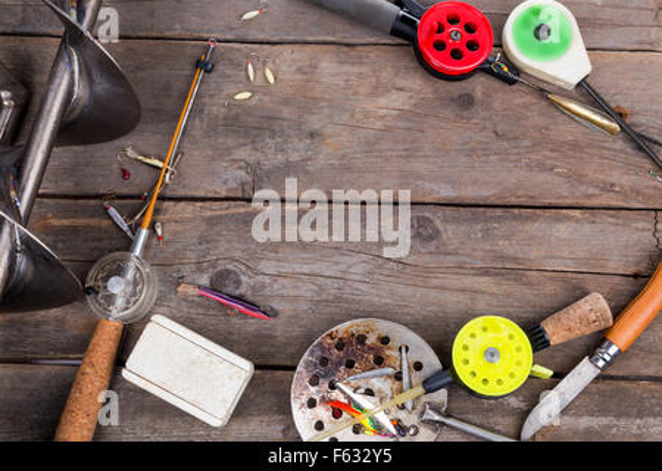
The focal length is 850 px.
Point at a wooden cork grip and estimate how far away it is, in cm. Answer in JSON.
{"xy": [90, 384], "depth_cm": 72.2}
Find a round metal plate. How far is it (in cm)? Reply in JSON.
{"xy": [358, 359], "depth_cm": 74.6}
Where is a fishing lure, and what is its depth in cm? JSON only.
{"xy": [225, 300], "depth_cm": 75.6}
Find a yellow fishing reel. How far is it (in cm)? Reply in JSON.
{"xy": [493, 356], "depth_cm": 70.7}
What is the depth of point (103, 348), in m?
0.728
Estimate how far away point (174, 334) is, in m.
0.733
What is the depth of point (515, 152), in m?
0.785
